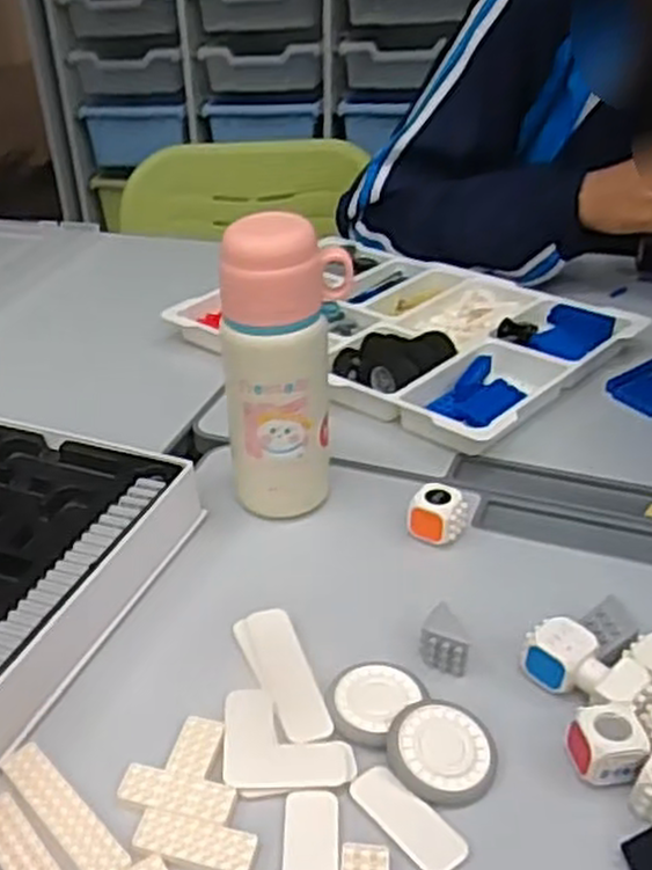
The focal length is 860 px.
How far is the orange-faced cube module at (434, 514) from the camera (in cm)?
61.2
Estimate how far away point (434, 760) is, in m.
0.46
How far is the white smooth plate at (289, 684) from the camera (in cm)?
52.9
